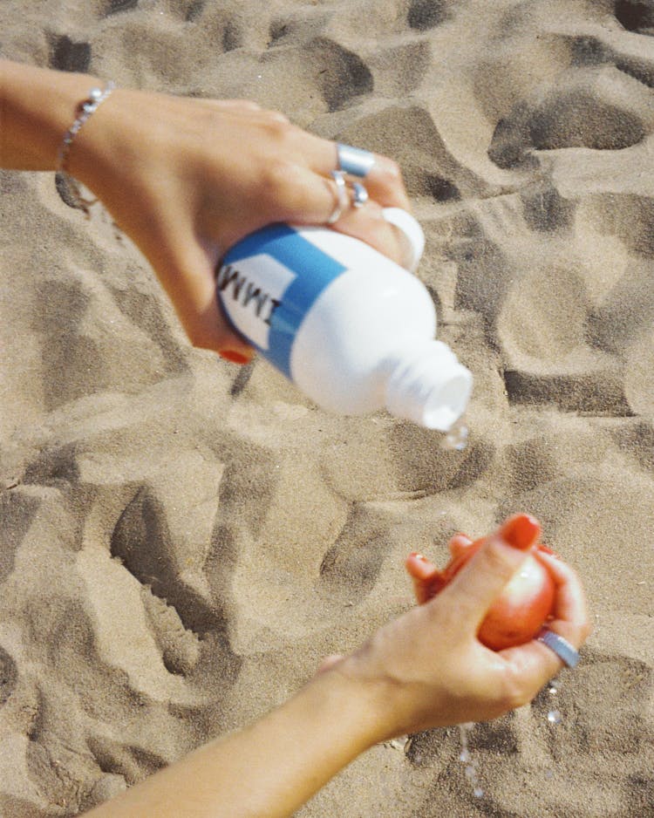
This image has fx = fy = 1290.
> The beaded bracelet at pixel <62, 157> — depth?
Around 613 millimetres
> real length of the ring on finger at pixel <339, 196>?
Around 23 millimetres
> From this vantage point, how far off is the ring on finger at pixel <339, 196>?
Around 596 millimetres
